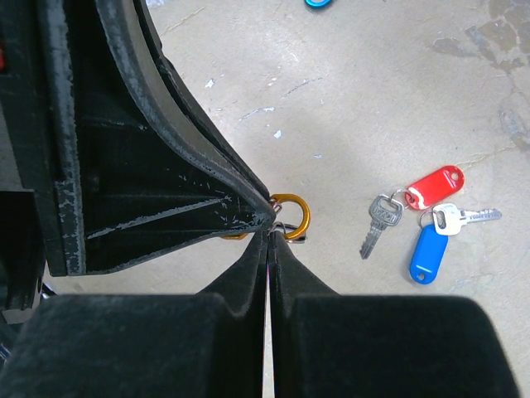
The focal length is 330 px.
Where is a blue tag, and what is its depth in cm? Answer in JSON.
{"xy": [431, 245], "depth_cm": 25.1}
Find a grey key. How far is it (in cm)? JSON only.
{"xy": [387, 215], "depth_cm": 25.8}
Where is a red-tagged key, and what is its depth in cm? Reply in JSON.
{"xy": [444, 182], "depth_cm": 25.3}
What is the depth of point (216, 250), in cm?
27.1
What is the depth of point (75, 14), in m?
0.057
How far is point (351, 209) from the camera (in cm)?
26.2
